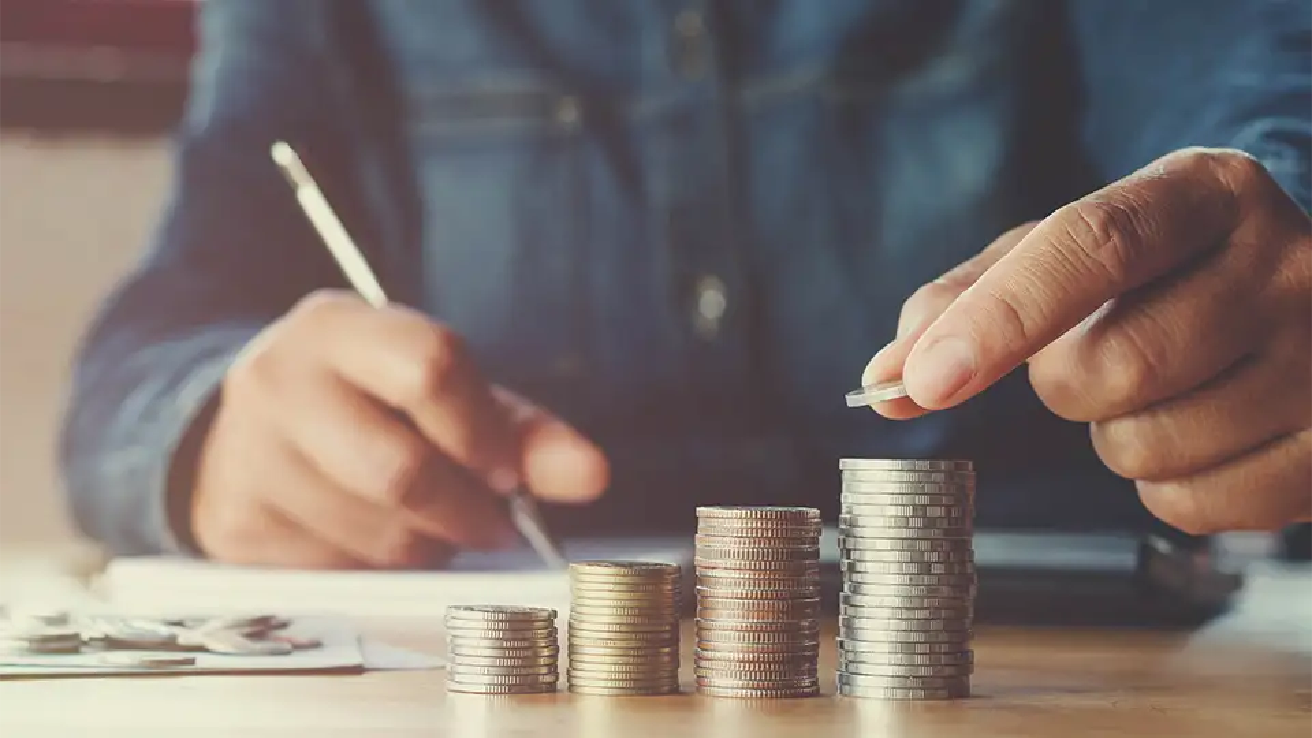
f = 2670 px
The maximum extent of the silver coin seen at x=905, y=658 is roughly 24 mm.
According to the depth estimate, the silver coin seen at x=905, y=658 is 472 mm from the camera.
